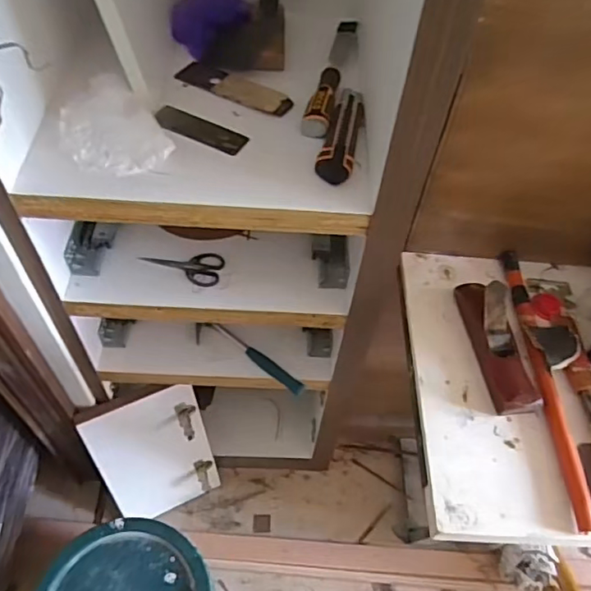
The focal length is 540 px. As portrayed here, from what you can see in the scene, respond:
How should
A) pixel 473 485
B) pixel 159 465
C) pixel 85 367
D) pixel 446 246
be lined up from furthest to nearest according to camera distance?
pixel 159 465 → pixel 85 367 → pixel 446 246 → pixel 473 485

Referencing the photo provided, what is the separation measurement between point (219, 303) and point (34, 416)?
18.57 inches

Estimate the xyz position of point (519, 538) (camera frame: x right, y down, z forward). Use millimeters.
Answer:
(241, 261, 582)

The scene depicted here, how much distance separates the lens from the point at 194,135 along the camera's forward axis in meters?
0.698

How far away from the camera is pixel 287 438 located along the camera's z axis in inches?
52.65

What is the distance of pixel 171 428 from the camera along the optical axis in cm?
114.9

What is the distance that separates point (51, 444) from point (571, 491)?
3.215 ft

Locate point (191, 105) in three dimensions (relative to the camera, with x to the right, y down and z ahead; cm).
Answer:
(-14.1, -25.8, 73.4)

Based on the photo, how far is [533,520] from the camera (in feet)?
1.948

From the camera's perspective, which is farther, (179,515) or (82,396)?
(179,515)

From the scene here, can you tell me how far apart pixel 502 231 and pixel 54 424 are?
0.900 metres

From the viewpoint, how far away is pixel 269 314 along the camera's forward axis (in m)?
0.837

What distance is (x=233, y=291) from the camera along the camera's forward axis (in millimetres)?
835

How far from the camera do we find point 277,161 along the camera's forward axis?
0.690m

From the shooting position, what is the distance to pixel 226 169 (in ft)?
2.213

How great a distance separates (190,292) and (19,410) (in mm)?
431

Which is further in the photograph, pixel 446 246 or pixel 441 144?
pixel 446 246

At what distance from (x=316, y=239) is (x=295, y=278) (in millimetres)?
78

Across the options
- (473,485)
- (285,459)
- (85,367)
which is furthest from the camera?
(285,459)

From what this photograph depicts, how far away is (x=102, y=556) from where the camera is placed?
0.955 m

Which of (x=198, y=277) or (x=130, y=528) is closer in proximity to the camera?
(x=198, y=277)

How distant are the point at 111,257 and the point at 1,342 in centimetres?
20.5

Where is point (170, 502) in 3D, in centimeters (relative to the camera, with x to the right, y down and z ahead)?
(-29.1, 48.2, 125.9)
